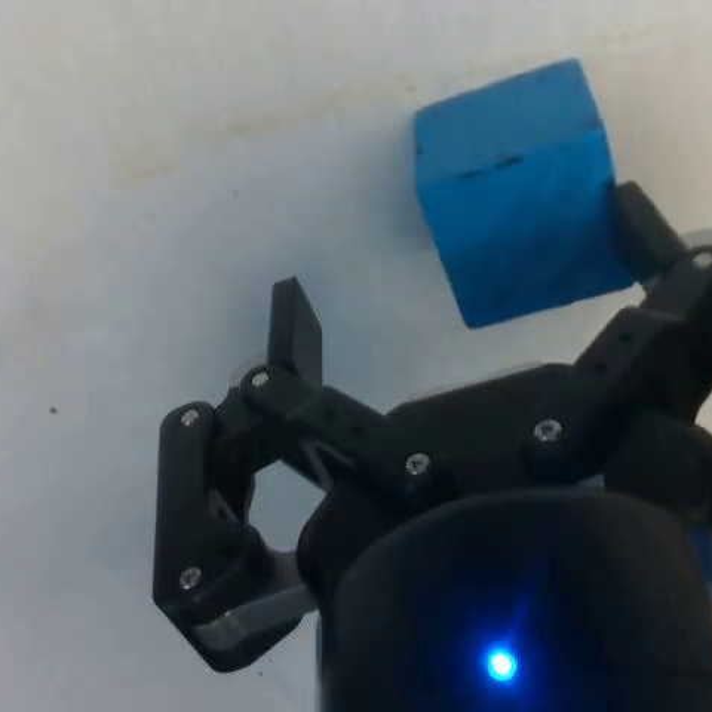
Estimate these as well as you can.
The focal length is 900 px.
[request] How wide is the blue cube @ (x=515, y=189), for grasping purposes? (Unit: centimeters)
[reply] 5 cm
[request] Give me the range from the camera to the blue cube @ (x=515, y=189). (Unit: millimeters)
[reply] 223 mm
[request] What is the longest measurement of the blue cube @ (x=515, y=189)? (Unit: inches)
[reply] 3 in
